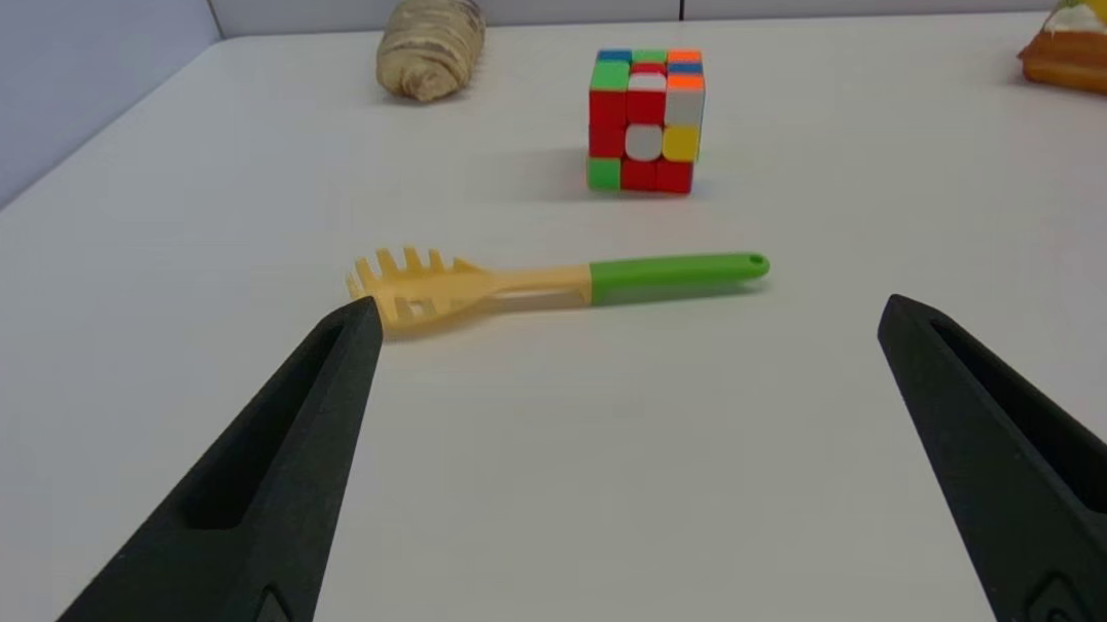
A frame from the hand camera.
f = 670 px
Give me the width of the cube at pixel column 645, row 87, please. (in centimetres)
Best guess: 5.5 cm.

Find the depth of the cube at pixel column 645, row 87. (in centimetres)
The camera is 31.8 cm from the cube at pixel column 645, row 87.

